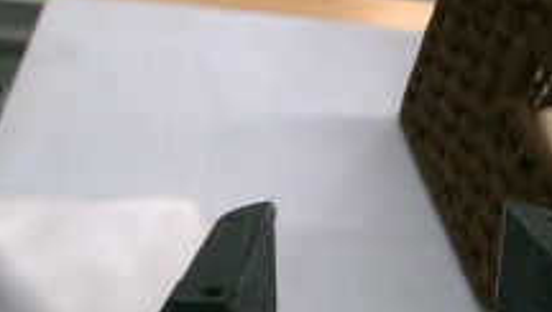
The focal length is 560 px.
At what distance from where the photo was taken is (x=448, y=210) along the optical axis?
0.830 ft

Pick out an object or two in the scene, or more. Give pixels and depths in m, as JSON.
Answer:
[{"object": "white cloth", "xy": [49, 280], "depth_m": 0.211}]

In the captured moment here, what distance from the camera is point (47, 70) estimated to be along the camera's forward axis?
314mm

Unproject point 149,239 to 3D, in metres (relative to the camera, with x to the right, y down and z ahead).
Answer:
(-0.051, 0.034, 0.231)

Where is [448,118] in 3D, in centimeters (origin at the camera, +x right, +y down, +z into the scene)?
(8.2, -1.8, 25.9)

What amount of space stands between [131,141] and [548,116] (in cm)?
22.7

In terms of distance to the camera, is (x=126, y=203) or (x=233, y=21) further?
(x=233, y=21)

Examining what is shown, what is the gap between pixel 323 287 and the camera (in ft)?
0.729

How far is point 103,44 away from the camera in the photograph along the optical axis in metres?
0.340

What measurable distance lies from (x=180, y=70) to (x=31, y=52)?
7.9 centimetres

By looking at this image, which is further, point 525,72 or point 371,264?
point 371,264

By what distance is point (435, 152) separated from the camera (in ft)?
0.889

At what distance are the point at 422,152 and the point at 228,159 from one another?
99mm

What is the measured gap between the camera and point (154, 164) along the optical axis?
0.267 m

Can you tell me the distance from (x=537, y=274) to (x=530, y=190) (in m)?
0.125

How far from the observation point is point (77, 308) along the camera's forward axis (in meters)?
0.202

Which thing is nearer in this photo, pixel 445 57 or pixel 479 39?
pixel 479 39

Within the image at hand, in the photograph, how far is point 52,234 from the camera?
0.750 ft
